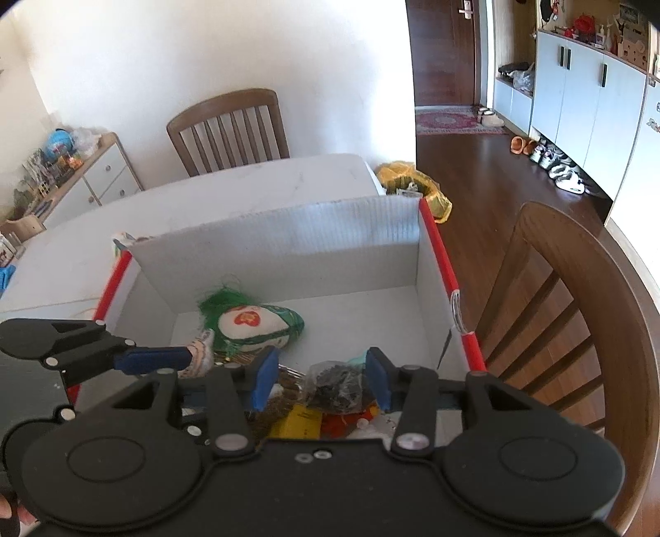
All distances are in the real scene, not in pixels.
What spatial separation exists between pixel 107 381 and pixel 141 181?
1.383 meters

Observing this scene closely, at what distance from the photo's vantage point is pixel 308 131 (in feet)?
3.762

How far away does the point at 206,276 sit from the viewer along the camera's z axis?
291 millimetres

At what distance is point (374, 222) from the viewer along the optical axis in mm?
245

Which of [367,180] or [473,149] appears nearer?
[367,180]

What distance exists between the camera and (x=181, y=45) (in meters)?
0.805

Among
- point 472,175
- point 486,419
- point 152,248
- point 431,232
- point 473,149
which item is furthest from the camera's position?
point 473,149

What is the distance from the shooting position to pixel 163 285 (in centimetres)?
29.5

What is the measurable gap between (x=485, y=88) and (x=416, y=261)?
2.900 meters

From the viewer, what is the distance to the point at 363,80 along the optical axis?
98.3 cm

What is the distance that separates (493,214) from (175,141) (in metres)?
1.568

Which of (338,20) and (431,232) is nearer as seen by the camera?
(431,232)

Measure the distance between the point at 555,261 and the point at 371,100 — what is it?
100.7 cm

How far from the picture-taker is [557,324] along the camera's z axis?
0.330 metres

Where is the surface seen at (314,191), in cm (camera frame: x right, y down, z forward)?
(-1.5, -13.4, 44.5)

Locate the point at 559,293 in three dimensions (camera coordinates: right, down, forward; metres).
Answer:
(0.969, 0.052, 0.991)

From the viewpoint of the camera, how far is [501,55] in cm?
178.5

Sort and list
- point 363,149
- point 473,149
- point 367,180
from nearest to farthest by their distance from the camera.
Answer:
point 367,180
point 363,149
point 473,149

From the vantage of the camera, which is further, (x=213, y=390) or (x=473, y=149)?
(x=473, y=149)

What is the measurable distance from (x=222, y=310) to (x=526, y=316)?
17.08 inches

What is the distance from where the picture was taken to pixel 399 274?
0.954ft

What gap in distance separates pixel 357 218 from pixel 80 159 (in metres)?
1.316

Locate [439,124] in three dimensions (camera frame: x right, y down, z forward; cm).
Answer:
(94.9, -128.9, 217.6)
